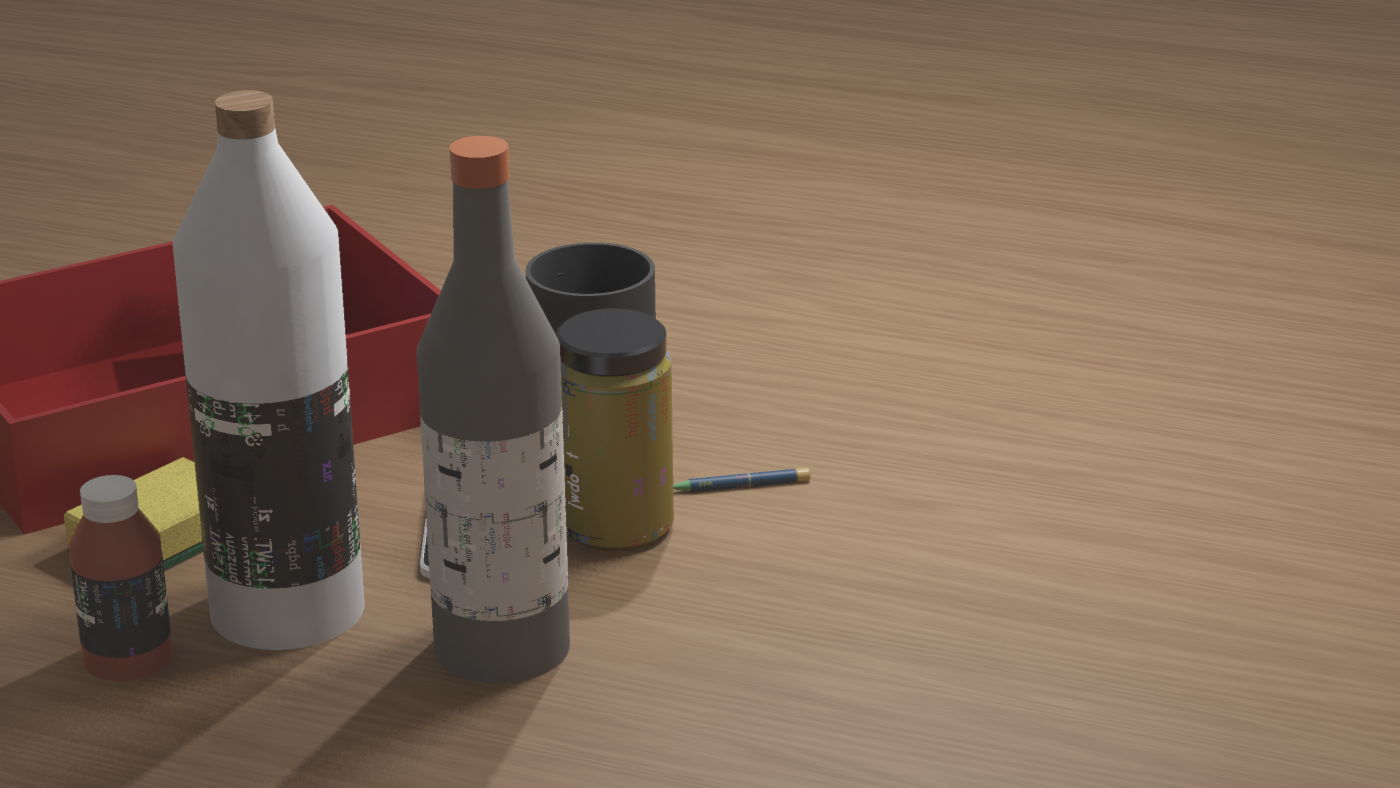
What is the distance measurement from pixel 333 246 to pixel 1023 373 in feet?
1.838

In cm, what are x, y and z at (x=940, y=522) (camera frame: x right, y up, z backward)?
(14.5, -7.7, -172.3)

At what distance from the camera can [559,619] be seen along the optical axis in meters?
1.573

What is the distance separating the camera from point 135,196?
7.164ft

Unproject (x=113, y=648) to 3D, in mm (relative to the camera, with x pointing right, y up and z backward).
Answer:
(-321, -139, -1564)

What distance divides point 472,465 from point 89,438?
32.4 cm

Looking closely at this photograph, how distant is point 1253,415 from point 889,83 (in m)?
0.638

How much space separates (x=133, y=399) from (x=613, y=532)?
30.3cm

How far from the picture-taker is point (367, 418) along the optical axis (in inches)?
71.51

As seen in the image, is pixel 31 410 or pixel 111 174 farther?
pixel 111 174

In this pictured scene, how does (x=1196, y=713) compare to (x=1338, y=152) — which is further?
(x=1338, y=152)

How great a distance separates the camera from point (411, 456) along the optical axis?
71.02 inches

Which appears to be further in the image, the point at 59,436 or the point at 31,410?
the point at 31,410

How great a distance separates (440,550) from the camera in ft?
5.068

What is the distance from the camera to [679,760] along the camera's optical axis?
1500mm

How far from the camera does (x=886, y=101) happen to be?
234.9 centimetres

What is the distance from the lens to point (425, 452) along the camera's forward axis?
60.18 inches
